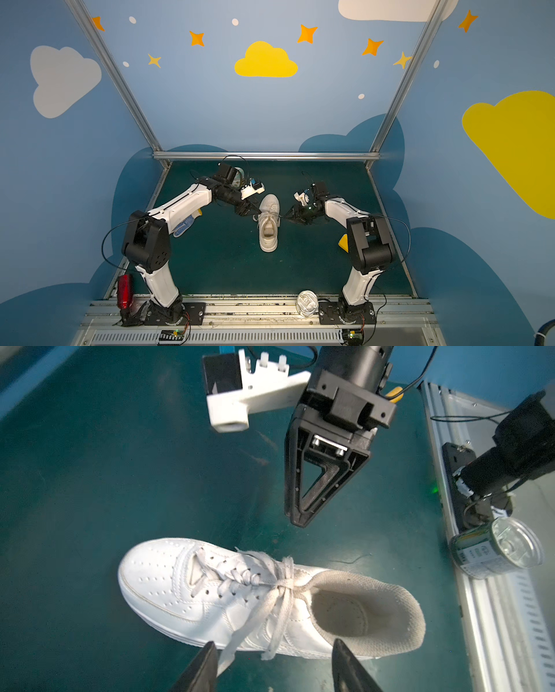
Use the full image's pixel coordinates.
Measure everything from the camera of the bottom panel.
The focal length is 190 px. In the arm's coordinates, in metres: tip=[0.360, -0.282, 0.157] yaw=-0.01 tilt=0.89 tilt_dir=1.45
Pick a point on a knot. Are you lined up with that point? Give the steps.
Knot: at (284, 584)
Going straight down, the gripper lands at: (259, 633)
Gap right in the image ≈ 0.018 m
Gap up in the image ≈ 0.036 m
Image right, in the arm's axes = (cos(yaw), sin(yaw)) = (cos(-0.01), sin(-0.01)) = (1.000, -0.010)
Image up, in the arm's axes = (-sin(yaw), cos(yaw)) = (0.010, 1.000)
Move = gap right * image right + gap up * image up = 0.018 * (1.000, -0.010) + 0.036 * (0.010, 1.000) = (0.018, 0.036) m
Goal = tip + move = (0.360, -0.282) + (0.018, 0.036) = (0.378, -0.246) m
Length of the move = sqrt(0.018^2 + 0.036^2) = 0.040 m
Lined up (within 0.02 m)? 0.040 >= 0.02, so no
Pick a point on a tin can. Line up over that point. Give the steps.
Tin can: at (498, 550)
Going straight down, the gripper lands at: (259, 633)
Gap right in the image ≈ 0.327 m
Gap up in the image ≈ 0.091 m
Image right, in the arm's axes = (cos(yaw), sin(yaw)) = (cos(-0.01), sin(-0.01)) = (1.000, -0.010)
Image up, in the arm's axes = (-sin(yaw), cos(yaw)) = (0.010, 1.000)
Move = gap right * image right + gap up * image up = 0.327 * (1.000, -0.010) + 0.091 * (0.010, 1.000) = (0.328, 0.088) m
Goal = tip + move = (0.360, -0.282) + (0.328, 0.088) = (0.688, -0.194) m
Length of the move = sqrt(0.328^2 + 0.088^2) = 0.340 m
Already lined up (within 0.02 m)? 0.340 >= 0.02, so no
